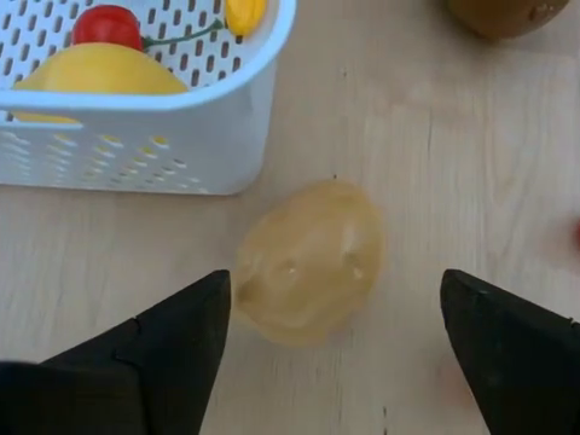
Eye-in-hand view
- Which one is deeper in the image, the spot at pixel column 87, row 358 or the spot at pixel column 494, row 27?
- the spot at pixel column 494, row 27
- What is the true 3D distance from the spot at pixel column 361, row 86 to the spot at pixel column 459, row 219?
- 2.6 inches
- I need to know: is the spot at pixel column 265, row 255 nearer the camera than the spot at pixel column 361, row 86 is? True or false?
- true
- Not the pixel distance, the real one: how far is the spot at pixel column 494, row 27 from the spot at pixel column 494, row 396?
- 5.6 inches
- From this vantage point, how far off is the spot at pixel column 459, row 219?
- 5.9 inches
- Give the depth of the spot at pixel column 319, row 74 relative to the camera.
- 6.5 inches
